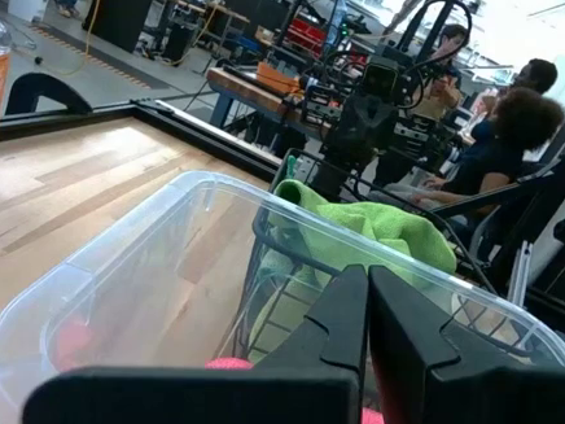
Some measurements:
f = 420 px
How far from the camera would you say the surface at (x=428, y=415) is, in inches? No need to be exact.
2 in
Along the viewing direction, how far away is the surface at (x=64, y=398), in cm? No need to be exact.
4 cm
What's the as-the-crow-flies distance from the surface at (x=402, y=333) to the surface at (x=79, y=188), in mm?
497 mm
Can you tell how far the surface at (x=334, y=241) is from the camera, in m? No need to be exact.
0.26 m
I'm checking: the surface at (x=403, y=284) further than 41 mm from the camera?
Yes
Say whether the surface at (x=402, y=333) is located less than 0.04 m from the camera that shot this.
No
